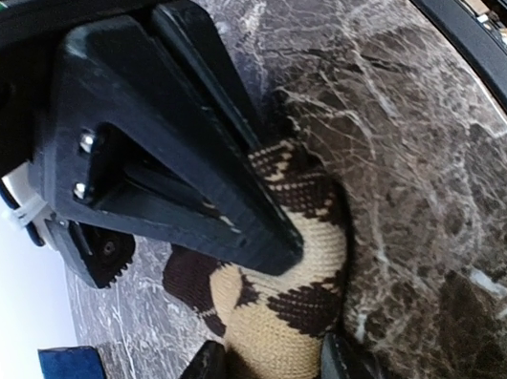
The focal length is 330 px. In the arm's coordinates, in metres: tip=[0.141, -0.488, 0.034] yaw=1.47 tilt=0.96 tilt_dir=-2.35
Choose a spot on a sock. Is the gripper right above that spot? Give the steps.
Sock: at (279, 321)
Where the gripper would land: (273, 349)
Gap right in the image ≈ 0.003 m
Gap up in the image ≈ 0.010 m
Image right, in the arm's axes = (cos(yaw), sin(yaw)) = (cos(1.47), sin(1.47)) = (0.101, 0.995)
Image up, in the arm's axes = (-sin(yaw), cos(yaw)) = (-0.995, 0.101)
Move = gap right · image right + gap up · image up = 0.003 · (0.101, 0.995) + 0.010 · (-0.995, 0.101) = (-0.010, 0.004) m
New position = tip + move = (0.141, -0.488) + (-0.010, 0.004) = (0.131, -0.484) m
Distance to move = √((-0.010)² + 0.004²) = 0.011 m
Lined up (within 0.02 m)? 0.011 < 0.02, so yes
